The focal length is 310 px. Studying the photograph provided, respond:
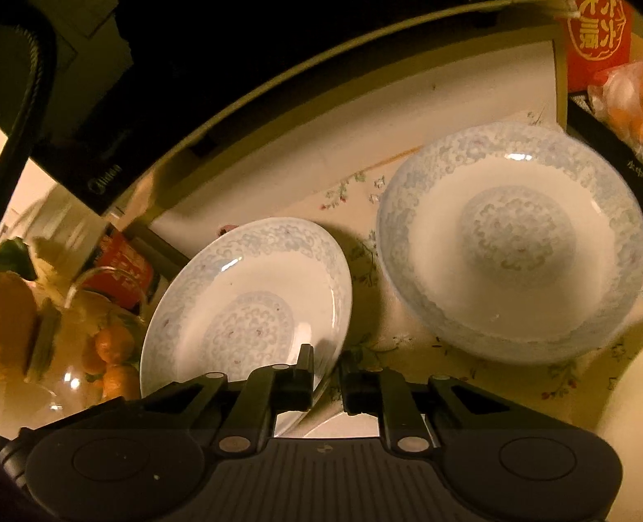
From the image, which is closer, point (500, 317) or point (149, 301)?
point (500, 317)

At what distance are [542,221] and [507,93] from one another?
0.139 meters

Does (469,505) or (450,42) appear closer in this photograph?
(469,505)

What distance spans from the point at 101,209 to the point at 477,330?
0.925 feet

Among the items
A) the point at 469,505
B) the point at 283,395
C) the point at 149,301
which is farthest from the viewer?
the point at 149,301

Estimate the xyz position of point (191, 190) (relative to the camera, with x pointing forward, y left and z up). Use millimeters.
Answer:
(261, 121, 67)

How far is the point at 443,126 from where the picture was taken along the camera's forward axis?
0.774ft

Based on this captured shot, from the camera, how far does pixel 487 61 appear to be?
18.9cm

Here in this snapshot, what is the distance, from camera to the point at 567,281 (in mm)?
136

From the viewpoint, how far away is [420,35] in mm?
187

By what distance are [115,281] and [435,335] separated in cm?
27.9

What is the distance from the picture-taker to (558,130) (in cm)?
18.8

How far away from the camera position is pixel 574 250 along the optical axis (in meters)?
0.142

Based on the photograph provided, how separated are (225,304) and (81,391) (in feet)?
0.552

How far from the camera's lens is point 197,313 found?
0.724 ft

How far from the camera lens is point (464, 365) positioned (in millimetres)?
142

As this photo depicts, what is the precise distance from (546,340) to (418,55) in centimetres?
21.6

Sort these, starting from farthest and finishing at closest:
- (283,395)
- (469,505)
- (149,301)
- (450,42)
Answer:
(149,301) → (450,42) → (283,395) → (469,505)

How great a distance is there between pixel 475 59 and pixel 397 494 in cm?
28.2

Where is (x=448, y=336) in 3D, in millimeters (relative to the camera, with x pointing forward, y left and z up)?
(142, -65, -37)

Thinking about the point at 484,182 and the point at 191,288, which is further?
the point at 191,288

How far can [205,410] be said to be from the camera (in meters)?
0.066

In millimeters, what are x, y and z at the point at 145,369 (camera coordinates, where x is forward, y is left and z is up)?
(186, 130, -77)
